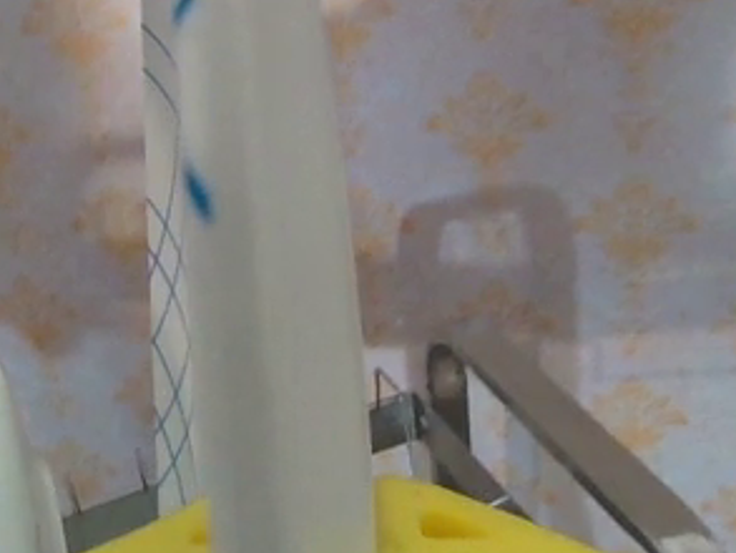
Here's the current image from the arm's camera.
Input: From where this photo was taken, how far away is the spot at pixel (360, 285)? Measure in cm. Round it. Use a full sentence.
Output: Relative to the camera, the spot at pixel (360, 285) sits at a depth of 56cm.
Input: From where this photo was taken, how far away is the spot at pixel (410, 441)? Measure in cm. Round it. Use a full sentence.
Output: Relative to the camera, the spot at pixel (410, 441) sits at a depth of 51cm.
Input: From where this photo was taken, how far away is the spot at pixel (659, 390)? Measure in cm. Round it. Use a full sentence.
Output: Relative to the camera, the spot at pixel (659, 390) sits at a depth of 56cm.
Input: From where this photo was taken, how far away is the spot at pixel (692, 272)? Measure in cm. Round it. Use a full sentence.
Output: Relative to the camera, the spot at pixel (692, 272) sits at a depth of 51cm.
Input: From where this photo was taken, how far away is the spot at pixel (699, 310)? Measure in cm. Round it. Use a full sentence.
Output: Relative to the camera, the spot at pixel (699, 310) sits at a depth of 53cm.
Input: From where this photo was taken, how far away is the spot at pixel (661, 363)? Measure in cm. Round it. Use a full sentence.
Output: Relative to the camera, the spot at pixel (661, 363) sits at a depth of 55cm.
